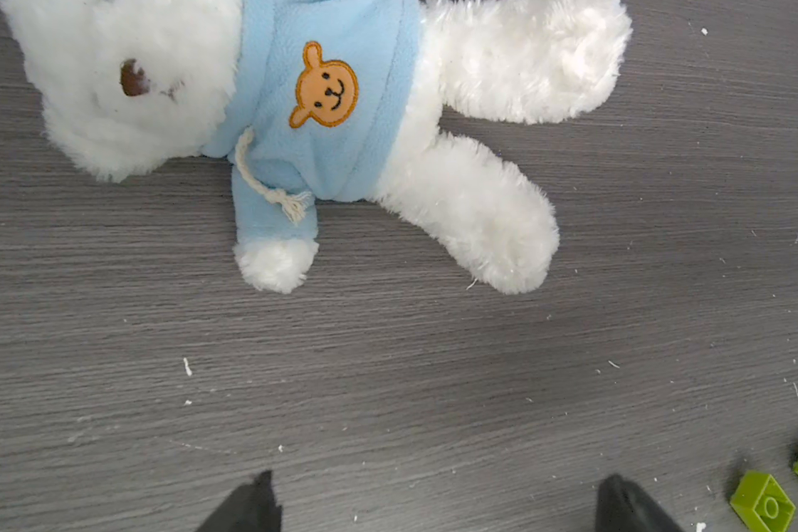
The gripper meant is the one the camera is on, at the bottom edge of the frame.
Of the lime square brick at (764, 505) and the white plush teddy bear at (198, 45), the fingers are closer to the white plush teddy bear.
